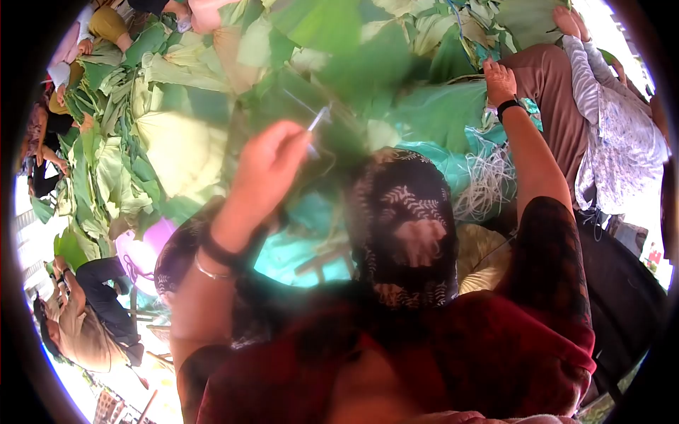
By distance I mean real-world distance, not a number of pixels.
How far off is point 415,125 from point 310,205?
436mm

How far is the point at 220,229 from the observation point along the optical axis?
0.666 feet

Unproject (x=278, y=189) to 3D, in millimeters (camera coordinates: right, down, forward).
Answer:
(-70, -22, 215)

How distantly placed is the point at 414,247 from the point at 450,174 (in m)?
0.569

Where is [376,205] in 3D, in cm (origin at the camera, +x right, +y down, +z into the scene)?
(2.9, -0.6, 21.6)

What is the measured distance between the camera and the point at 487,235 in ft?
1.938

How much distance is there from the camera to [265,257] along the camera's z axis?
773mm

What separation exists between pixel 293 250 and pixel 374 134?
0.484m

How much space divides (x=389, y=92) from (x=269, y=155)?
0.514m

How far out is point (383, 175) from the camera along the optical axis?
0.706ft

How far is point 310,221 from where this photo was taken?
0.711 metres

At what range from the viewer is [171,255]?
0.258 m

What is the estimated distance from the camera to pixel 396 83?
559mm

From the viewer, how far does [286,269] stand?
0.780 meters

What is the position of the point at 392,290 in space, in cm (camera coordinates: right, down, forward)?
(5.9, 10.2, 26.4)

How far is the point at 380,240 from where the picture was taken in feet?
0.759
